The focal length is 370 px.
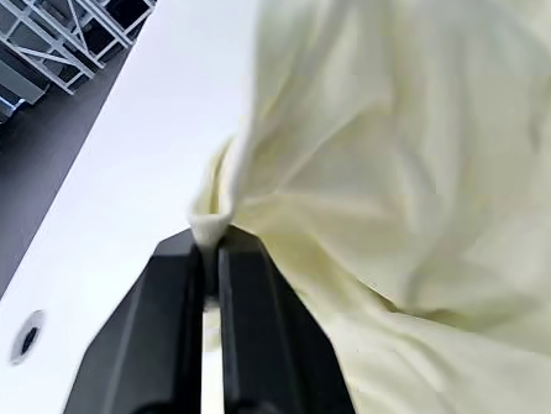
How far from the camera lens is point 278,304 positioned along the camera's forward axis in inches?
2.63

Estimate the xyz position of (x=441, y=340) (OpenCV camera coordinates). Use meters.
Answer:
(0.064, 0.052, 0.149)

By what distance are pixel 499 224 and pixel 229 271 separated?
13.6cm

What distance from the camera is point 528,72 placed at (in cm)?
18.0

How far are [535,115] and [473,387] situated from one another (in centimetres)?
11.7

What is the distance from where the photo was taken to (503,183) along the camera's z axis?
168 millimetres

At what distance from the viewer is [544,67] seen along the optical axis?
0.184 m

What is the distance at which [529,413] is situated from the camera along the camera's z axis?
130 mm

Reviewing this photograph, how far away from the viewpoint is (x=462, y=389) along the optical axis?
14.1cm

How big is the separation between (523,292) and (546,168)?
0.178 feet

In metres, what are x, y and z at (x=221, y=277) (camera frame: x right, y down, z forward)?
(-0.011, 0.014, 0.072)

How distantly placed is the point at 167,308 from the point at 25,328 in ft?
1.599

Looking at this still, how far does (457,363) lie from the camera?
0.145 m

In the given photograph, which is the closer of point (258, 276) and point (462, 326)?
point (258, 276)

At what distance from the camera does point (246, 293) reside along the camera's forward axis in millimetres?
67

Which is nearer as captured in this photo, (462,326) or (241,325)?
(241,325)

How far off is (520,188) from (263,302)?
14.7cm

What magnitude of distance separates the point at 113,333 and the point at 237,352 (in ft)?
0.073

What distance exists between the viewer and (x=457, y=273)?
0.518ft

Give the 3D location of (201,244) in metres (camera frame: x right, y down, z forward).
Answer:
(-0.017, 0.008, 0.082)
